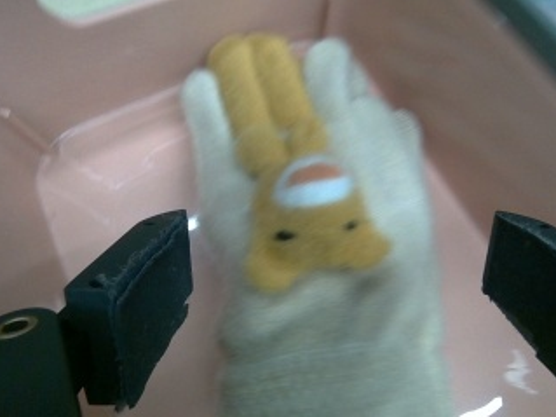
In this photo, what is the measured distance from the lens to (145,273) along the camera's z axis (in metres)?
0.07

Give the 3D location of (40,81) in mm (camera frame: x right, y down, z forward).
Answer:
(-102, -55, 170)

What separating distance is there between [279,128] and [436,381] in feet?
0.37

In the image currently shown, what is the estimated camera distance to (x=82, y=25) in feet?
0.51

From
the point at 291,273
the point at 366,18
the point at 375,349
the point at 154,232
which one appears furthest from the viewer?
the point at 366,18

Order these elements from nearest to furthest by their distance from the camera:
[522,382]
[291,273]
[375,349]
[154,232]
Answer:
[154,232] < [375,349] < [291,273] < [522,382]

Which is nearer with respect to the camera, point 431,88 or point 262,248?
point 262,248

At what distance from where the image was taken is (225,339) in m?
0.12

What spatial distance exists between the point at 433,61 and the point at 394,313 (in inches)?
4.20

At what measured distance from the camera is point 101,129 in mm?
199

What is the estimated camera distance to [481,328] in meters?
0.17

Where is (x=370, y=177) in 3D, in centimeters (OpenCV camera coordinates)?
(3.9, -1.3, 15.8)

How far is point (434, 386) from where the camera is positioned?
4.55 inches

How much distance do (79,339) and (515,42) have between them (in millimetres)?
147

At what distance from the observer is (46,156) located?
19.7cm

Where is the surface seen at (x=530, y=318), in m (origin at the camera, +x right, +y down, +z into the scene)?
(0.053, 0.023, 0.076)

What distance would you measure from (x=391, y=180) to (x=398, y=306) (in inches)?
2.12

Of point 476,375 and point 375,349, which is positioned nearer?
point 375,349

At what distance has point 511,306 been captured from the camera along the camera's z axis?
0.08m

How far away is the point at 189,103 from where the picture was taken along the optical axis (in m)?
0.18

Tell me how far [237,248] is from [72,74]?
11.0cm

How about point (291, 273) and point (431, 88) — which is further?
point (431, 88)

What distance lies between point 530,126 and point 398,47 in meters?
0.07
